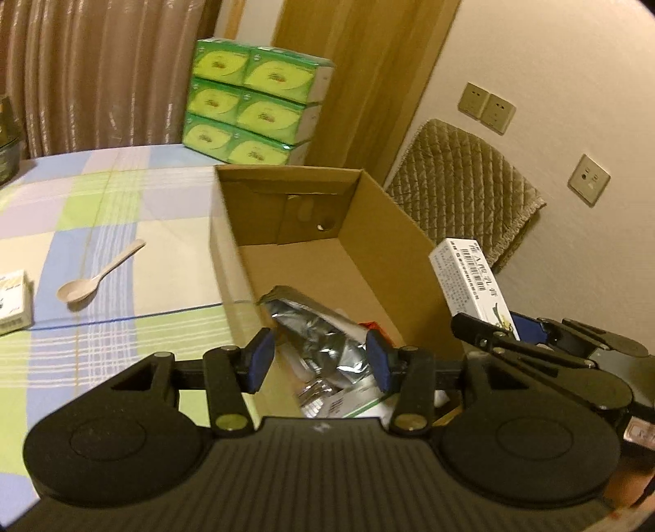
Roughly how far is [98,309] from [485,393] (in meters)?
0.37

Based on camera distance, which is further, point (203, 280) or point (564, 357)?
point (203, 280)

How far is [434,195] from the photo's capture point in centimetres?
76.9

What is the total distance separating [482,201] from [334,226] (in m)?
0.41

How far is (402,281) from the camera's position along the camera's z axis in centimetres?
37.6

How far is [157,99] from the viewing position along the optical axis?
112.2 centimetres

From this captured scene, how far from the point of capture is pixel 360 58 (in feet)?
2.11

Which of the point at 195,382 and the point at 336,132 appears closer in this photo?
the point at 195,382

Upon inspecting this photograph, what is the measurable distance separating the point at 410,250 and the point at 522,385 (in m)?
0.29

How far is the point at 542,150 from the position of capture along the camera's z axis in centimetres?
54.6

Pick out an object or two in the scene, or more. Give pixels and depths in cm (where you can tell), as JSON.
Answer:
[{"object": "cardboard box", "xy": [385, 229], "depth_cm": 39.5}, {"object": "small white pack", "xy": [14, 301]}, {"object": "crumpled foil pouch", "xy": [319, 336]}, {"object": "pale spoon", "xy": [79, 290], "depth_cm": 27.6}, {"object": "checked tablecloth", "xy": [123, 197], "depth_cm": 42.4}, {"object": "green-and-white carton", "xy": [348, 403]}]

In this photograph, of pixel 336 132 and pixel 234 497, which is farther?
pixel 336 132

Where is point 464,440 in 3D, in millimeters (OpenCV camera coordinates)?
(29, 37, 50)

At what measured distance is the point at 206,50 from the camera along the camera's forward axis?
45.5cm

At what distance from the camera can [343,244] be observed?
0.49 metres

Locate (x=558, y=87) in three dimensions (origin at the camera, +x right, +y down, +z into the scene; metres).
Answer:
(0.550, -0.404, 0.463)

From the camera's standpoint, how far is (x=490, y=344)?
0.17 metres

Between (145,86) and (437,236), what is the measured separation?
1.35 m
